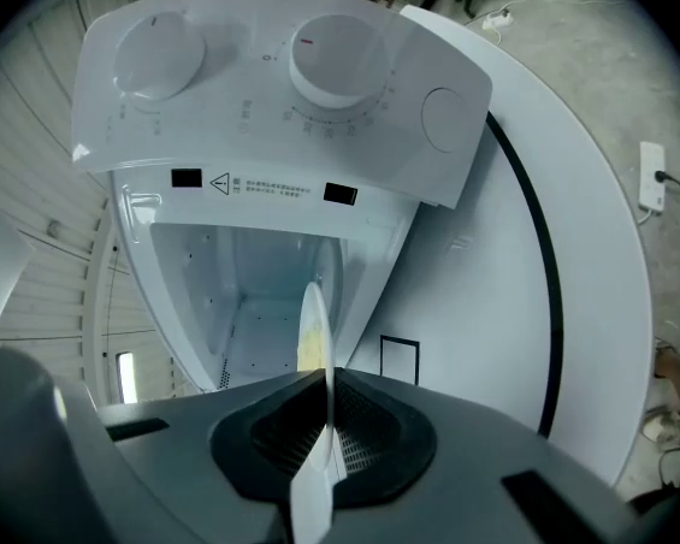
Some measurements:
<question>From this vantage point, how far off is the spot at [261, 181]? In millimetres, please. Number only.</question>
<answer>102</answer>
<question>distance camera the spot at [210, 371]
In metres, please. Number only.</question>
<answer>0.211</answer>
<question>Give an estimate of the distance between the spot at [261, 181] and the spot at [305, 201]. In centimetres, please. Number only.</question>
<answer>3.1</answer>
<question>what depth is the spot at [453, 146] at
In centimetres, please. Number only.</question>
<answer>8.6</answer>
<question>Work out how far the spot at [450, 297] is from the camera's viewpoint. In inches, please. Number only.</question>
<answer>5.0</answer>
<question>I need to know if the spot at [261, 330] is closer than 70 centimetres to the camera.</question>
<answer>Yep</answer>
